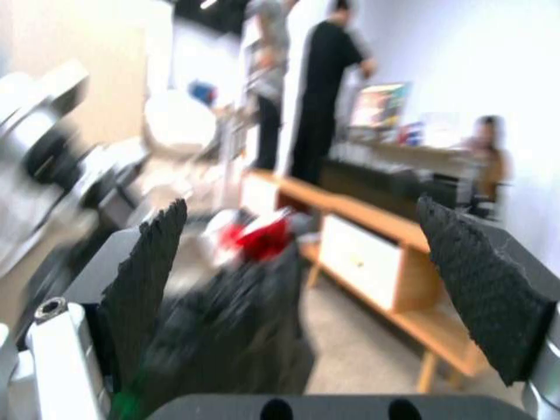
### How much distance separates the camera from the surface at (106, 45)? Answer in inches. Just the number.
125.7

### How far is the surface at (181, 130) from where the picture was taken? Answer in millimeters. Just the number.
2779

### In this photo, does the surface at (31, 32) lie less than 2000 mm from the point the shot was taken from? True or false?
False

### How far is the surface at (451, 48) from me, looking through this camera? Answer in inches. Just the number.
151.6

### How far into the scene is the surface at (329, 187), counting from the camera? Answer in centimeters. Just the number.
189.0

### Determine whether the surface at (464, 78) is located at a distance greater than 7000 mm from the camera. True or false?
False

